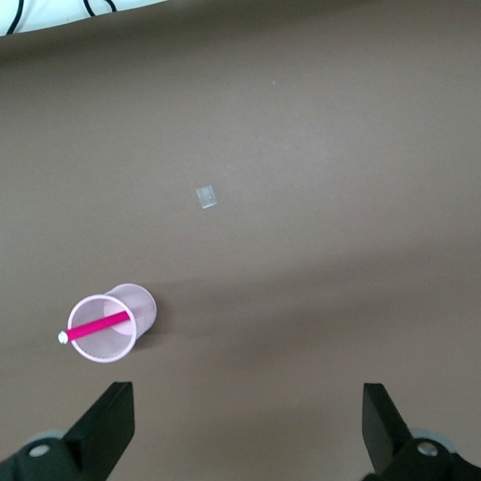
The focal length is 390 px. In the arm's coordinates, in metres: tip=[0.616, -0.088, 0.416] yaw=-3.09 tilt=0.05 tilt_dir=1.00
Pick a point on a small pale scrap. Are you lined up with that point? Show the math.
Small pale scrap: pixel (205, 192)
Spot straight below the gripper: (275, 251)
Gap right in the picture ≈ -0.102 m
Gap up in the picture ≈ 0.089 m
Picture right, in the arm's axes = (cos(yaw), sin(yaw)) = (cos(-3.09), sin(-3.09)) = (-0.999, -0.052)
Picture up, in the arm's axes = (-sin(yaw), cos(yaw)) = (0.052, -0.999)
Move = gap right × picture right + gap up × picture up = -0.102 × (-0.999, -0.052) + 0.089 × (0.052, -0.999) = (0.107, -0.084) m
Target = tip + move = (0.616, -0.088) + (0.107, -0.084) = (0.723, -0.172) m
Length of the move = √(0.107² + (-0.084)²) = 0.136 m
Lined up (within 0.02 m)? 0.136 ≥ 0.02, so no
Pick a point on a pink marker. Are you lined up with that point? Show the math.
Pink marker: pixel (67, 336)
Spot straight below the gripper: (275, 251)
Gap right in the picture ≈ -0.262 m
Gap up in the picture ≈ -0.088 m
Picture right, in the arm's axes = (cos(yaw), sin(yaw)) = (cos(-3.09), sin(-3.09)) = (-0.999, -0.052)
Picture up, in the arm's axes = (-sin(yaw), cos(yaw)) = (0.052, -0.999)
Move = gap right × picture right + gap up × picture up = -0.262 × (-0.999, -0.052) + (-0.088) × (0.052, -0.999) = (0.257, 0.102) m
Target = tip + move = (0.616, -0.088) + (0.257, 0.102) = (0.873, 0.014) m
Length of the move = √(0.257² + 0.102²) = 0.277 m
Lined up (within 0.02 m)? 0.277 ≥ 0.02, so no
